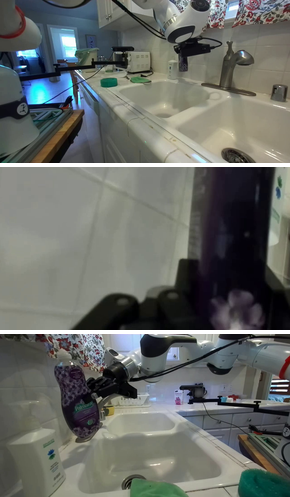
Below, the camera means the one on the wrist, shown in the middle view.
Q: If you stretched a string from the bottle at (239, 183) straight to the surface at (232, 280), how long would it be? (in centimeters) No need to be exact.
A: My estimate is 4 cm.
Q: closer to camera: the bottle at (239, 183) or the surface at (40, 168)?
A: The bottle at (239, 183) sits closer.
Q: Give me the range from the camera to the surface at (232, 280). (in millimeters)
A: 126 mm or so.
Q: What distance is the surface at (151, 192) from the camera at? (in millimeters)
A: Its depth is about 323 mm.
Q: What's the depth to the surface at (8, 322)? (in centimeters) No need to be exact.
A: 23 cm.
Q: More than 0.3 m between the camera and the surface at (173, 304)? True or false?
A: false
